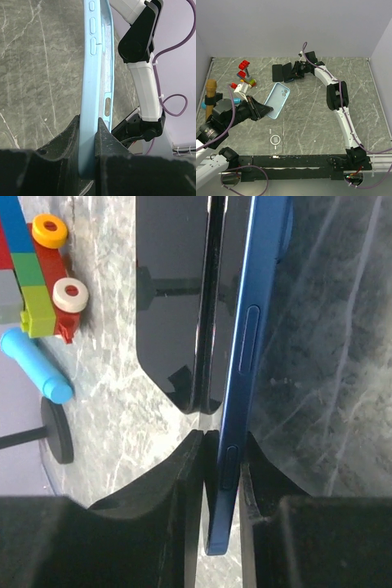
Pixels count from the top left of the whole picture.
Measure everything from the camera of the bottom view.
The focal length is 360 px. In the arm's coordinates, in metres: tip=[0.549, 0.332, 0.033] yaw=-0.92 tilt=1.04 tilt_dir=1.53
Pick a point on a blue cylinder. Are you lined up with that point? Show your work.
Blue cylinder: at (35, 363)
Where the gripper would land if lowered straight down: (249, 426)
Error right in the image ≈ -0.393 m
Error up in the image ≈ -0.035 m (as if seen from straight overhead; perspective puts the point's pixel above the landing spot)
Image right, in the arm's axes = (cos(yaw), sin(yaw)) = (cos(-0.92), sin(-0.92)) = (0.606, -0.796)
Image up, in the arm's axes = (-sin(yaw), cos(yaw)) = (0.796, 0.606)
Move = error right * image right + error up * image up = -0.393 * (0.606, -0.796) + (-0.035) * (0.796, 0.606) = (-0.266, 0.292) m
New position = tip + move = (0.549, 0.332) + (-0.266, 0.292) = (0.283, 0.624) m
Distance to move = sqrt((-0.266)^2 + 0.292^2) = 0.395 m
Lined up (within 0.02 m)? 0.395 >= 0.02, so no
